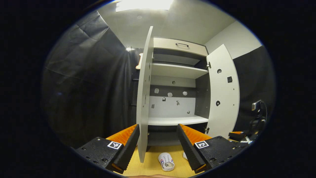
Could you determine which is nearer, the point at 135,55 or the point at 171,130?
the point at 171,130

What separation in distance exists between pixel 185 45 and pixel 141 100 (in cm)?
63.3

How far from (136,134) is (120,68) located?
3.394 ft

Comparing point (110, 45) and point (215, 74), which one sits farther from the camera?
point (110, 45)

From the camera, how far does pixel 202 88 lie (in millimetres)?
620

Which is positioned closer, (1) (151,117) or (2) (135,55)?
(1) (151,117)

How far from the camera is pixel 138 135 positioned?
12.4 centimetres

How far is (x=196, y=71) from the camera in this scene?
56.2cm

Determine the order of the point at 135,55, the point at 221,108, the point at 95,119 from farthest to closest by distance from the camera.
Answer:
the point at 135,55 → the point at 95,119 → the point at 221,108

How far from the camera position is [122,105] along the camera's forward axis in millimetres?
904

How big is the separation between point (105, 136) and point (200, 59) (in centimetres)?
130.9

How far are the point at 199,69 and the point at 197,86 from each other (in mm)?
244

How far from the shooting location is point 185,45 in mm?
543

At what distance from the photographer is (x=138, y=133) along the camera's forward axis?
0.13 m

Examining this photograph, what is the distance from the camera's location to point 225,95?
326mm

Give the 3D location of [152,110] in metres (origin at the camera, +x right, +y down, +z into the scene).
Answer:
(-0.051, 0.230, 0.732)

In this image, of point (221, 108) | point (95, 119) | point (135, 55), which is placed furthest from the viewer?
point (135, 55)

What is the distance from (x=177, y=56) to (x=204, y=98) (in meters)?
0.47

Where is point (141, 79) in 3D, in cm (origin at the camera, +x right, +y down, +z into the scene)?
(-4.7, -3.1, 21.8)

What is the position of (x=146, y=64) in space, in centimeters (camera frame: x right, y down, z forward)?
(-4.0, -9.3, 24.7)

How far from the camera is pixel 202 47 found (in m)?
0.55

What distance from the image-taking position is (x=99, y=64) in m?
0.53

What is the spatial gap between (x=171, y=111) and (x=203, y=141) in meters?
0.69
